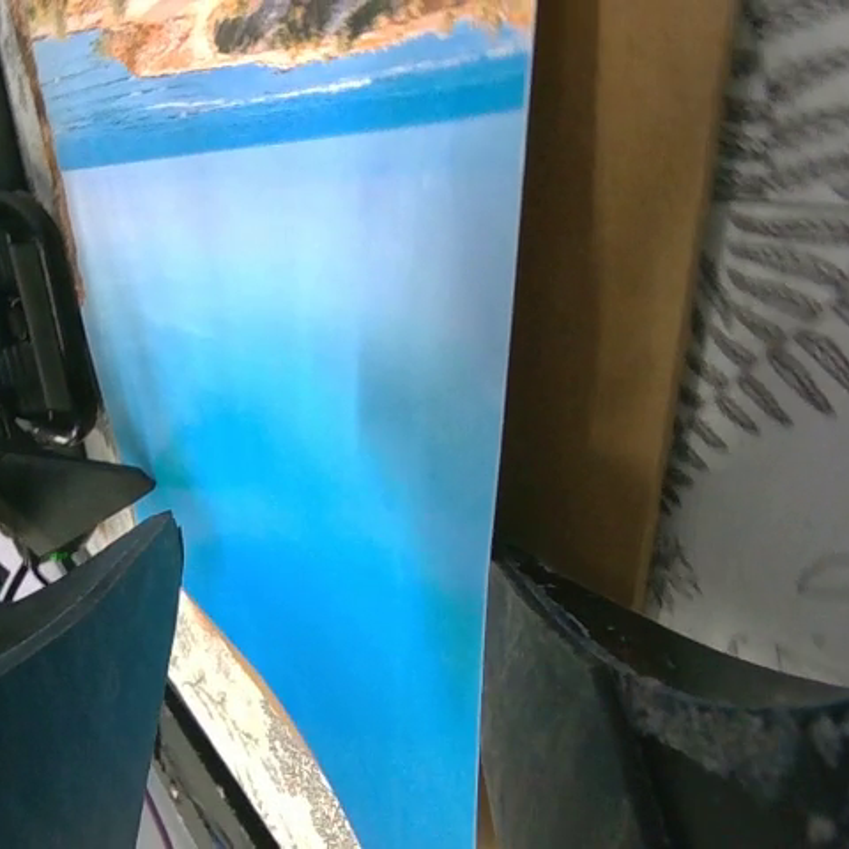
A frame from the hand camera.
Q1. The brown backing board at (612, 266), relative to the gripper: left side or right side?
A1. right

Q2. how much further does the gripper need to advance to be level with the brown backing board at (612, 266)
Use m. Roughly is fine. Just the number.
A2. 0.01

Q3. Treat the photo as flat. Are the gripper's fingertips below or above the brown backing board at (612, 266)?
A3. below

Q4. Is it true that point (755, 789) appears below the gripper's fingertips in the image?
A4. yes

